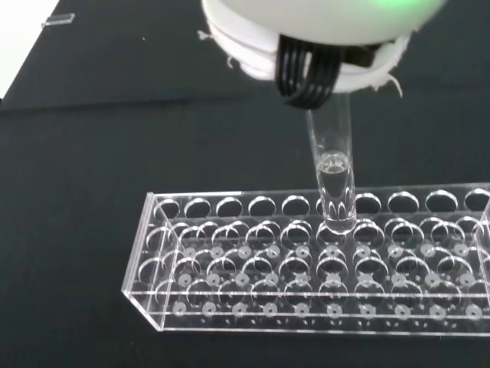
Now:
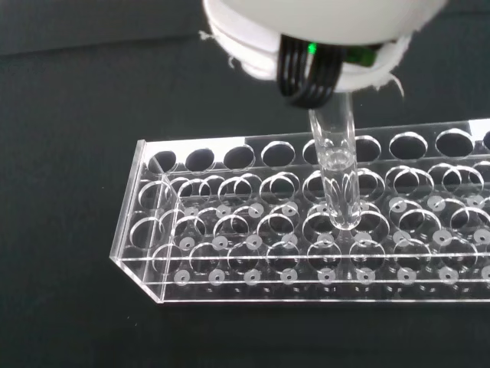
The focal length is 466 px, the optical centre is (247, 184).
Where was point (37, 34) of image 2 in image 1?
[60, 91]
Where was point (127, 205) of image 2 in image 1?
[137, 246]
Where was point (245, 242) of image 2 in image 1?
[234, 280]
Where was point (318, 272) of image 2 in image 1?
[295, 307]
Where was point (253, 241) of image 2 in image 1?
[240, 279]
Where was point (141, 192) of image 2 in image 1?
[148, 236]
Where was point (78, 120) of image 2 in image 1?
[94, 169]
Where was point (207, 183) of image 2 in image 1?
[202, 229]
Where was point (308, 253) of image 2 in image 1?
[287, 290]
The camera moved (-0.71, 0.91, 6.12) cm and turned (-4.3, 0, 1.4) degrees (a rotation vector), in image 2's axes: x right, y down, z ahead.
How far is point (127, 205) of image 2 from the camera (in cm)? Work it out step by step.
Match in image 1: (137, 246)
Lens distortion: small
Without the rotation = (137, 246) rotated by (4.3, 0, -1.4) degrees = (139, 213)
Parallax in x = 139 - 127 = 12 px
Pixels from centre = 139 - 247 = -108 px
Depth = (focal length · move right - pixels from centre · move ahead) / parallax = (466 · (-0.71) - (-108) · 6.12) / 12 = (-330.86 - (-660.96)) / 12 = 330.1 / 12 = 27.5 cm
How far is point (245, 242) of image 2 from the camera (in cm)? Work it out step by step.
Match in image 1: (234, 280)
Lens distortion: small
Without the rotation = (234, 280) rotated by (4.3, 0, -1.4) degrees = (236, 244)
Parallax in x = 236 - 245 = -9 px, too small to triangulate
Estimated depth ≈ 31.1 cm
